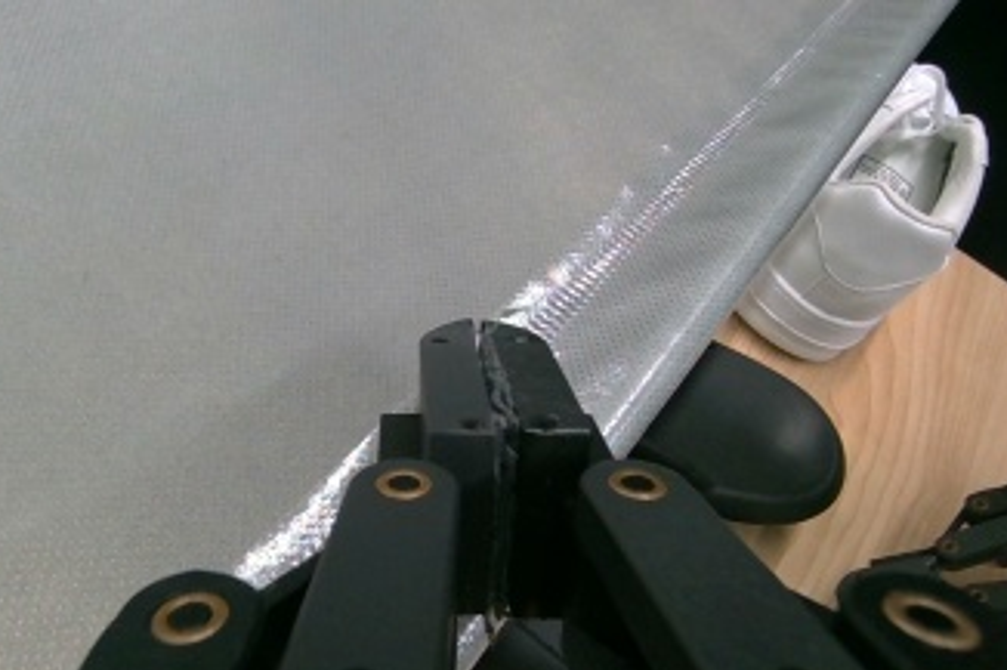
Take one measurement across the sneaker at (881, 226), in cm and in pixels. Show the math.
Real size ~ 16.2 cm
Edges: (789, 351), (964, 115)
Size in pixels = sqrt((964 - 789)**2 + (351 - 115)**2) = 294 px
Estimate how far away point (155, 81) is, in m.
0.157
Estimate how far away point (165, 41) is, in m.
0.162
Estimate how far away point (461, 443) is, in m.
0.082
